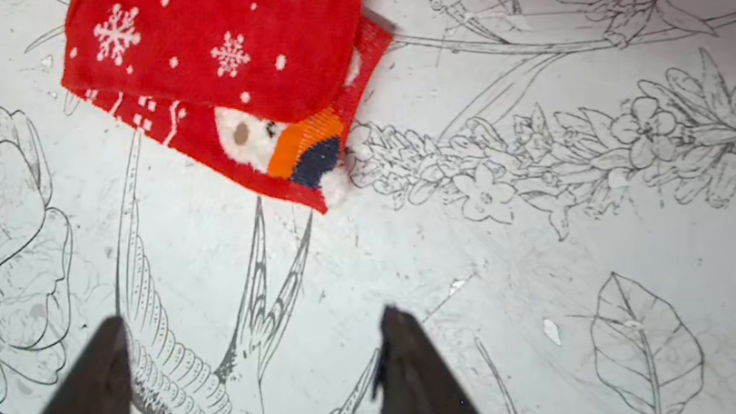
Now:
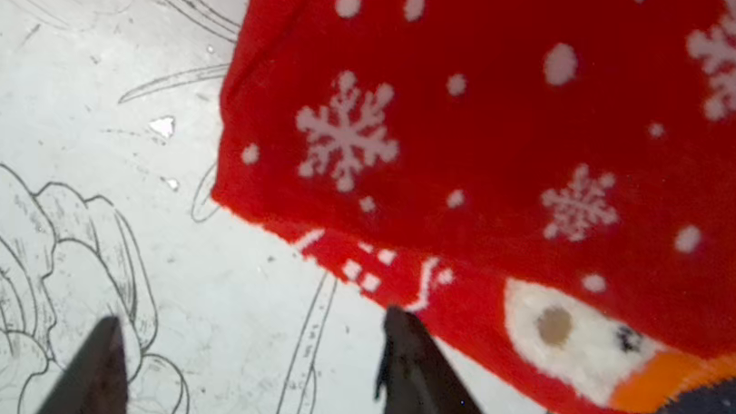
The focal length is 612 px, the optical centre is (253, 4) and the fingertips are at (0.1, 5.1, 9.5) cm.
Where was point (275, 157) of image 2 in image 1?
[85, 52]
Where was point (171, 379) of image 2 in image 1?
[61, 222]
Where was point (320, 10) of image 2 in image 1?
out of view
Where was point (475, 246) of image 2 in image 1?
[187, 87]
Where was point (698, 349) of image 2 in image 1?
[294, 122]
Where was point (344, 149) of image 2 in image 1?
[115, 41]
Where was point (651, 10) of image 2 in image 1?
out of view
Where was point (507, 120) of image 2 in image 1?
[189, 14]
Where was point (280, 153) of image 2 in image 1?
[88, 49]
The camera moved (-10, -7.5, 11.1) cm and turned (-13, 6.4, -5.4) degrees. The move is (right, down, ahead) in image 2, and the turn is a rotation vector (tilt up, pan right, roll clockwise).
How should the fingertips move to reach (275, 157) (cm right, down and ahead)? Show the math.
Same point in image 1: (85, 52)
Lens distortion: small
Corrected for the turn = (85, 52) rotated by (13, -6.4, 5.4) degrees = (9, -109)
Disparity in x = 9 - 275 = -266 px
Pixels from centre = 9 - 253 = -244 px
Depth = (focal length × move right - pixels from centre × move ahead) / disparity = (612 × (-10) - (-244) × 11.1) / (-266) = (-6120 - (-2708.4)) / (-266) = -3411.6 / (-266) = 12.8 cm
Right of the camera ≈ 0.5 cm
Down from the camera ≈ 3.0 cm
From the fingertips = (right, down, depth) - fingertips = (0.5, 3.0, 12.8) - (0.1, 5.1, 9.5) = (0.4, -2.1, 3.3) cm
Is that point where the fingertips would close? no
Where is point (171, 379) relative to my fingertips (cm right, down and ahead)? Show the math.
Same point in image 1: (61, 222)
Lens distortion: small
Corrected for the turn = (61, 222) rotated by (13, -6.4, 5.4) degrees = (-19, 59)
Disparity in y = 59 - 379 = -320 px
Pixels from centre = 59 - 4 = 55 px
Depth = (focal length × move down - pixels from centre × move ahead) / disparity = (612 × (-7.5) - 55 × 11.1) / (-320) = (-4590 - 610.5) / (-320) = -5200.5 / (-320) = 16.3 cm
Right of the camera ≈ -2.2 cm
Down from the camera ≈ 9.4 cm
From the fingertips = (right, down, depth) - fingertips = (-2.2, 9.4, 16.3) - (0.1, 5.1, 9.5) = (-2.3, 4.3, 6.8) cm
Is that point where the fingertips would close? no
